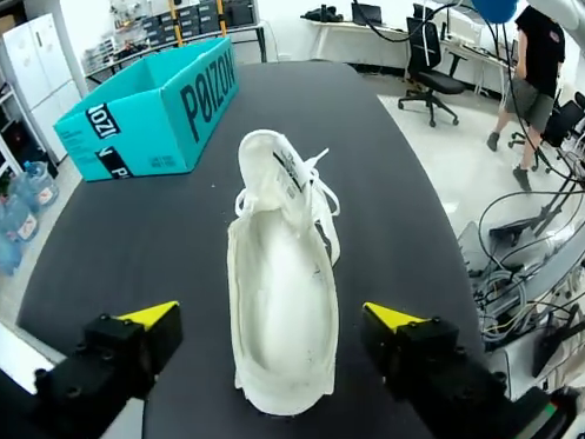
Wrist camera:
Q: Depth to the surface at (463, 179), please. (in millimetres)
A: around 1512 mm
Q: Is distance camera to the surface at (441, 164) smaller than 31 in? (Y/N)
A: N
